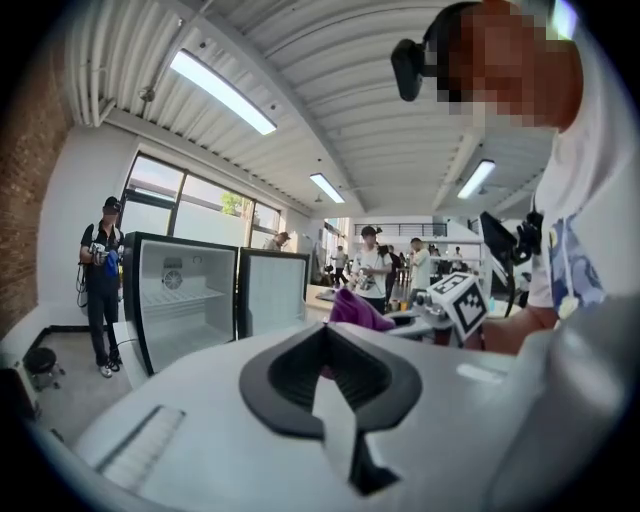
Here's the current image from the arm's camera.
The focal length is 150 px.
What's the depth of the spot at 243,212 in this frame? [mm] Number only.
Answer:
3123
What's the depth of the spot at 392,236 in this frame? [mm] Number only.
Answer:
3538
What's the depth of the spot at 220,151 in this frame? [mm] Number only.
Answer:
1914
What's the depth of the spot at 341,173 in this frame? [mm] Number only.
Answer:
2253
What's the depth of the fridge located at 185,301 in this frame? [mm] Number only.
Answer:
394
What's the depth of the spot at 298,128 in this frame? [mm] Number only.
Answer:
1577
